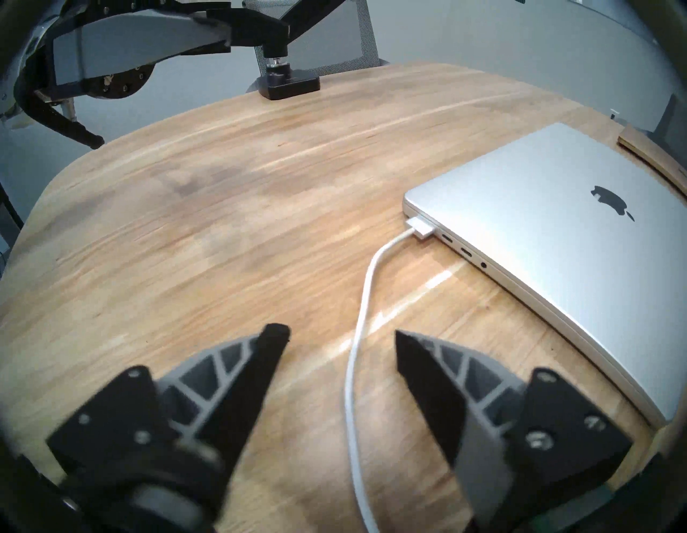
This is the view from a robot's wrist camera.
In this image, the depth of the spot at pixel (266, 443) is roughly 101 mm.
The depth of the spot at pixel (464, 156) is 255 mm.
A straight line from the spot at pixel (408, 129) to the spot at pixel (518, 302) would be 242 mm long.
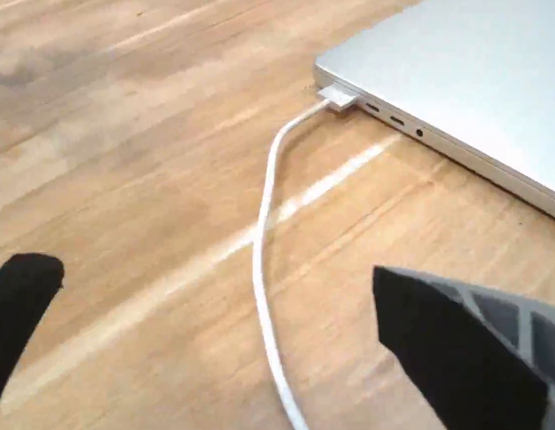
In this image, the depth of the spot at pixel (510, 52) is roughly 257 mm.
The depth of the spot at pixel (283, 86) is 273 mm.
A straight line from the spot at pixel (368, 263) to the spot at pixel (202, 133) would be 110 mm long.
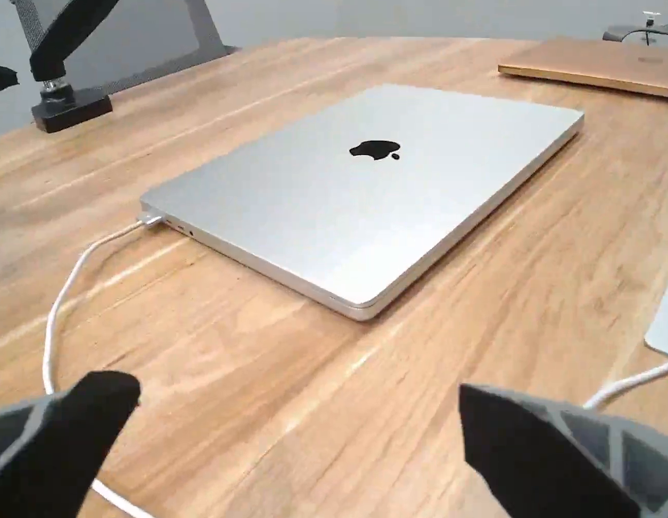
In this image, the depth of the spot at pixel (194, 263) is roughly 316 mm.
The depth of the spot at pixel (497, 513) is 168 mm.
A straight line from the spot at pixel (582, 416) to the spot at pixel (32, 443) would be 90 mm long.
